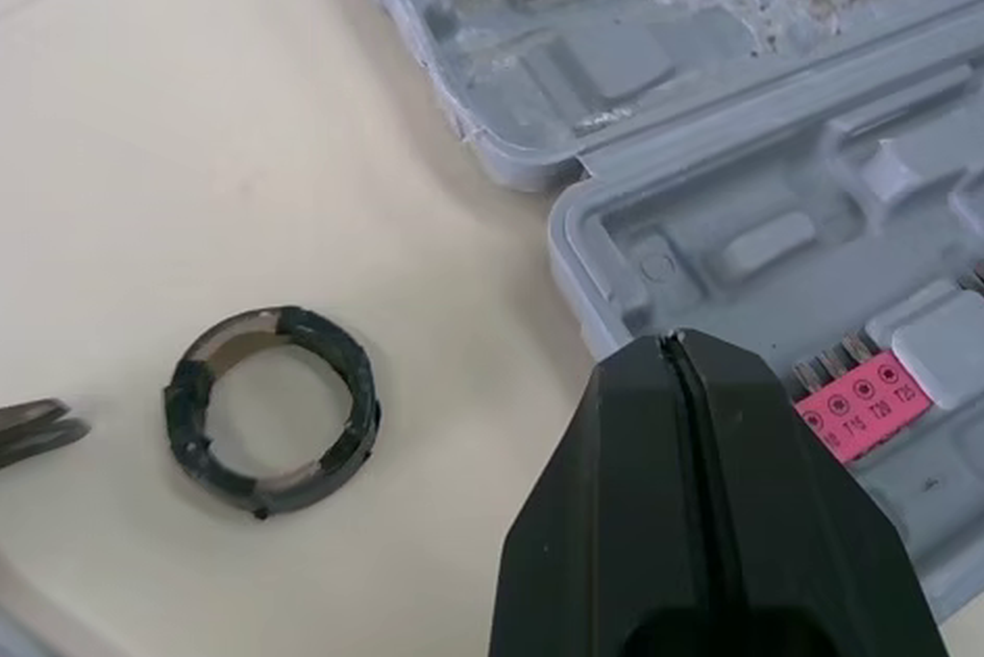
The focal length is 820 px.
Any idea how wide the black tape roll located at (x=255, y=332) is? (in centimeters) 4.4 cm
